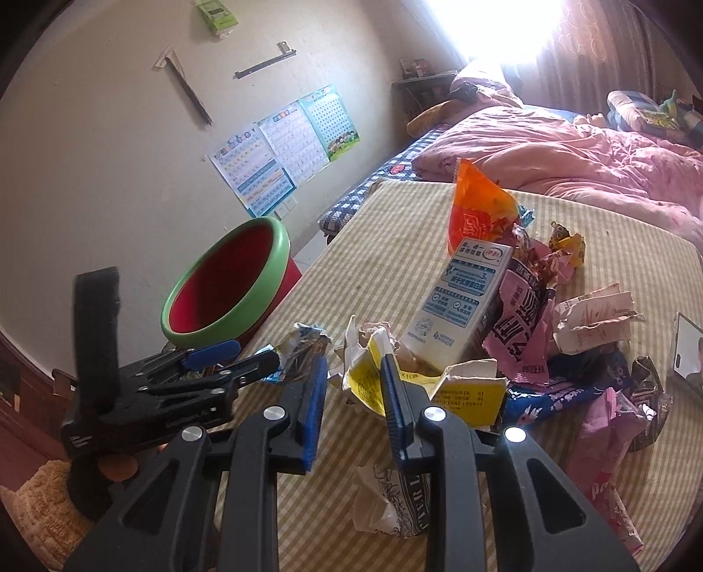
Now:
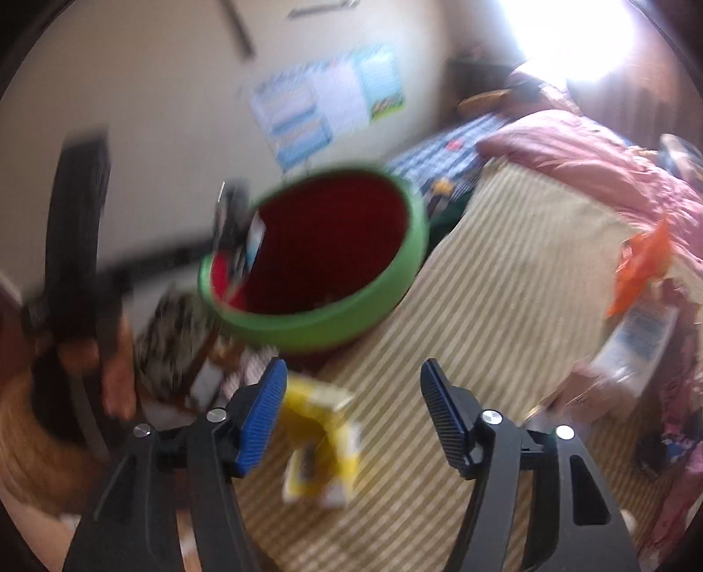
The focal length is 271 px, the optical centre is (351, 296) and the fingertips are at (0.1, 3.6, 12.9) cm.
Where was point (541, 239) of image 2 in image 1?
[393, 235]
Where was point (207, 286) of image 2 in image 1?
[166, 324]
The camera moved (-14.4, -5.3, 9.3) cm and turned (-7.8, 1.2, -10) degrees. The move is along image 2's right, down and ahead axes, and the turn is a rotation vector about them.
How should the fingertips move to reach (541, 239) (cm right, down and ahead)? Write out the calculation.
Match in image 1: (393, 235)
Lens distortion: too large to triangulate
Depth ≈ 23.8 cm
Right of the camera ≈ 20.7 cm
Down from the camera ≈ -6.2 cm
From the fingertips = (right, down, depth) − fingertips = (20.7, -6.2, 23.8) − (0.1, 3.6, 12.9) = (20.6, -9.8, 10.9) cm
Between the fingers? no
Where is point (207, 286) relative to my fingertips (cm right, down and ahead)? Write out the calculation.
Match in image 1: (166, 324)
Lens distortion: too large to triangulate
Depth ≈ 24.3 cm
Right of the camera ≈ -14.5 cm
Down from the camera ≈ -1.0 cm
From the fingertips = (right, down, depth) − fingertips = (-14.5, -1.0, 24.3) − (0.1, 3.6, 12.9) = (-14.6, -4.6, 11.4) cm
Between the fingers? no
